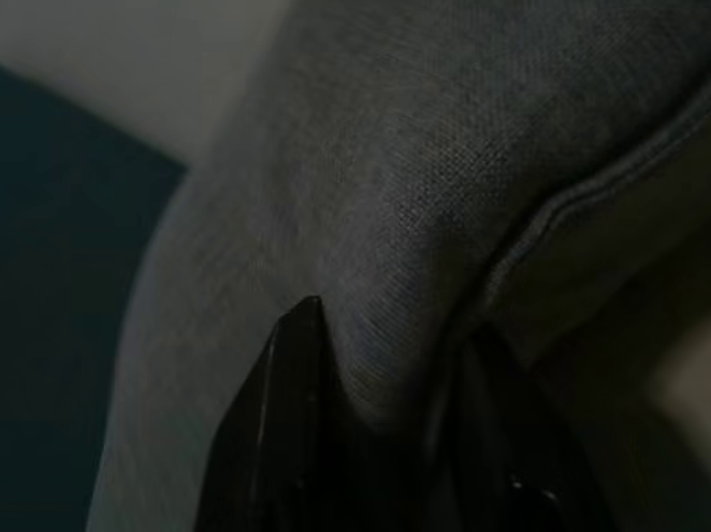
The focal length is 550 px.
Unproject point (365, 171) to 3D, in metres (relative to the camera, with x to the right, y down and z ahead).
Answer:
(0.002, -0.016, 0.093)

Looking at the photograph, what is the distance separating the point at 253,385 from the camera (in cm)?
8.3

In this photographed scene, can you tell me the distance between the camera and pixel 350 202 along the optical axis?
0.09 metres

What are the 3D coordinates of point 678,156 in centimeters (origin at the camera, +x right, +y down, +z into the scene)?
(4.8, -1.6, 8.4)

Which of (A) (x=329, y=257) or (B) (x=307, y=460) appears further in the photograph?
(A) (x=329, y=257)

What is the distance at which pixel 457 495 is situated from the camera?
0.08 meters

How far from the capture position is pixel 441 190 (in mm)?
81

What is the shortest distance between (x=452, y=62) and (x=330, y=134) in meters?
0.03

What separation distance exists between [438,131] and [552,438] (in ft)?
0.16

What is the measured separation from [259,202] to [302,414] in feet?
0.23

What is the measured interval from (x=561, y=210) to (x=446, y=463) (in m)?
0.04

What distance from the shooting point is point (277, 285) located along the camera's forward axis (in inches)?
4.86

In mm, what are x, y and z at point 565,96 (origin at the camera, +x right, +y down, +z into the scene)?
(31, -25, 81)

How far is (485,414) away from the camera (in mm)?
79

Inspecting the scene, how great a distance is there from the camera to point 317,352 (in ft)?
0.28

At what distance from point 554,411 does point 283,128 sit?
0.09 m

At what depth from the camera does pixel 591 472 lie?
0.245 ft

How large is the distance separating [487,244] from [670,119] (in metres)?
0.03

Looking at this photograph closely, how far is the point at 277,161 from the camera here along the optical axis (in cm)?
13.4
